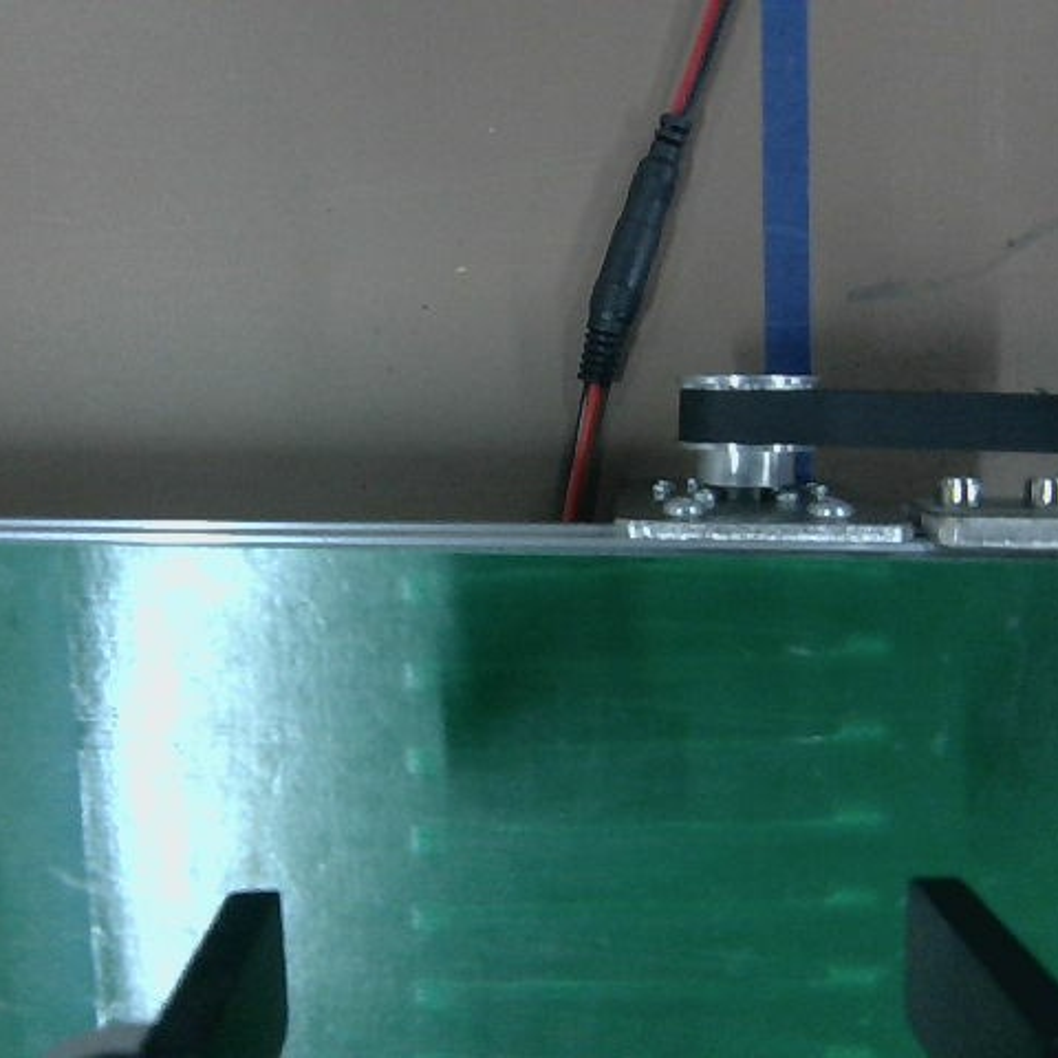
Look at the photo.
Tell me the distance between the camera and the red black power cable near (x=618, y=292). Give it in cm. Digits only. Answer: 22.3
